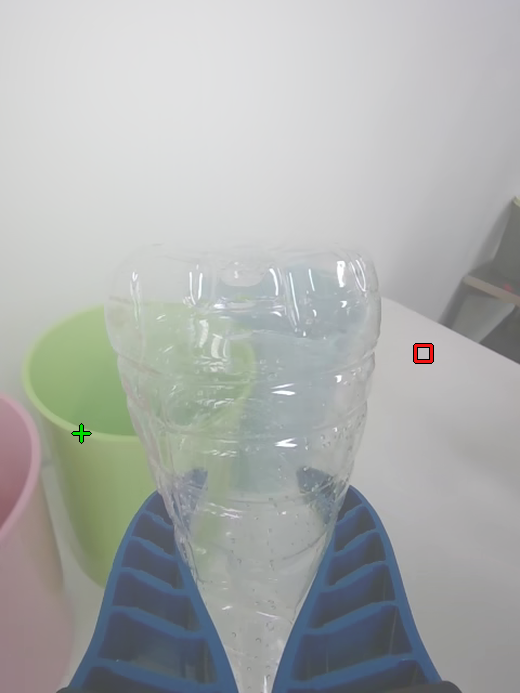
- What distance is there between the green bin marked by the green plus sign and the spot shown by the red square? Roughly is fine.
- About 66cm
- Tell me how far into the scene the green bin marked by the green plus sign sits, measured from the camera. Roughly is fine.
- About 25cm
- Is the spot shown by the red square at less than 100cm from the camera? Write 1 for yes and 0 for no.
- 1
